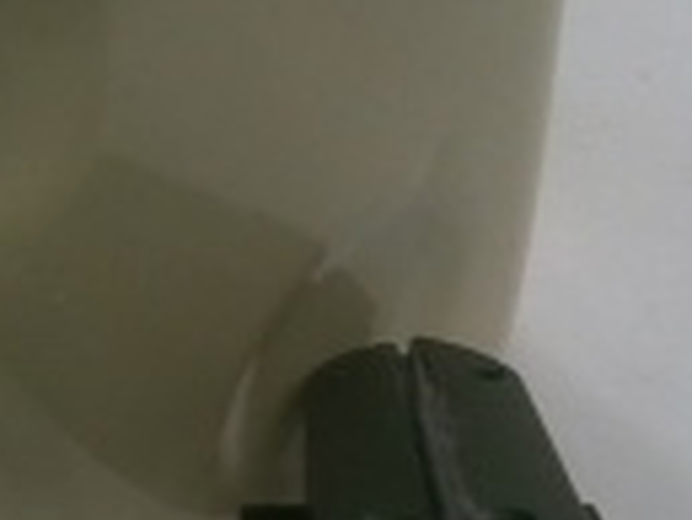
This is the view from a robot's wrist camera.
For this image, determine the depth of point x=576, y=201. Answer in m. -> around 0.165 m
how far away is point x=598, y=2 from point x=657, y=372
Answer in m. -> around 0.072 m
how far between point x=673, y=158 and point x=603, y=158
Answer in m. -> around 0.010 m
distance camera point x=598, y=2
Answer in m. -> around 0.193 m
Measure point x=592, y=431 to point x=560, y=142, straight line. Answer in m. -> around 0.049 m
